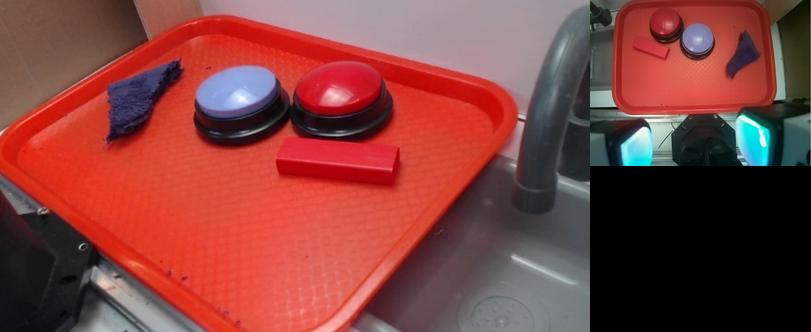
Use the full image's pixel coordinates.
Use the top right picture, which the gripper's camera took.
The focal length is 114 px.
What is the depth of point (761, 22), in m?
0.302
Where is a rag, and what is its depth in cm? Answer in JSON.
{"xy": [743, 53], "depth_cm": 28.1}
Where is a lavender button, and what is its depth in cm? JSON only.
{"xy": [697, 39], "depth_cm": 26.2}
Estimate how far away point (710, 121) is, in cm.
26.5
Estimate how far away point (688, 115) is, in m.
0.271
